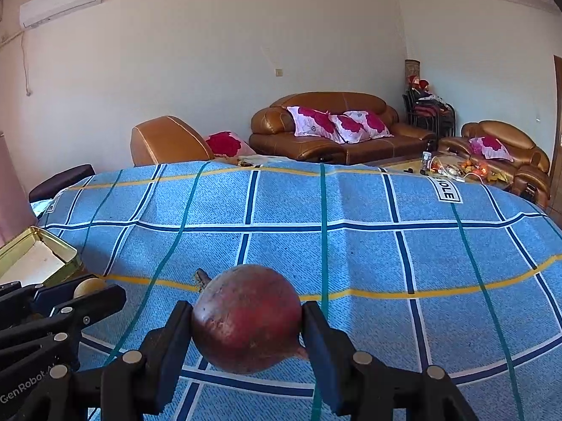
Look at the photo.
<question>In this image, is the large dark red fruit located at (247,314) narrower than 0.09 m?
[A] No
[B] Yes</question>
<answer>B</answer>
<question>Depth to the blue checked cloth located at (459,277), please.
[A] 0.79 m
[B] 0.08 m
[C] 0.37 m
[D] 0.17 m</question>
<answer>D</answer>
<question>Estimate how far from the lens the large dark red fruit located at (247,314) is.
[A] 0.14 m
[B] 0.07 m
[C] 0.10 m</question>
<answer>C</answer>
